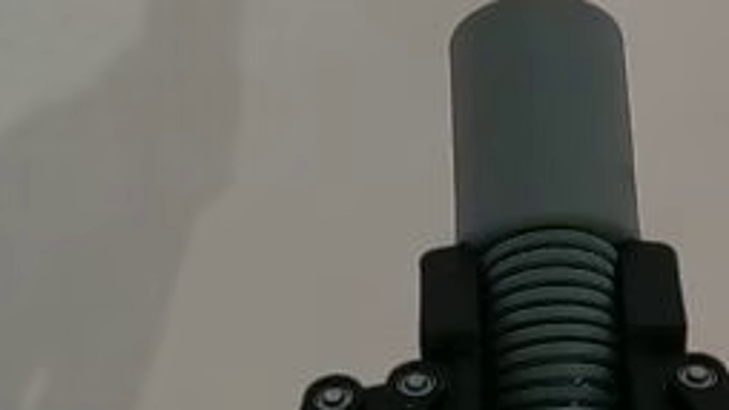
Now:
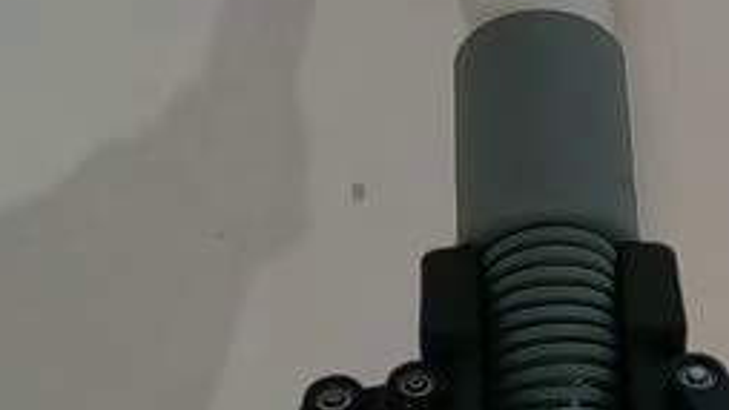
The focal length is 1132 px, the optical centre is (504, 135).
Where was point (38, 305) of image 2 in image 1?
out of view
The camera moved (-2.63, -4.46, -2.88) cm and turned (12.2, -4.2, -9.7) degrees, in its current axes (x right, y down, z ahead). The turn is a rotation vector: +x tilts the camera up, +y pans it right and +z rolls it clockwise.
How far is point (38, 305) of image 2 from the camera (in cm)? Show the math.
In image 1: out of view, so can't triangulate
Depth ≈ 24.9 cm
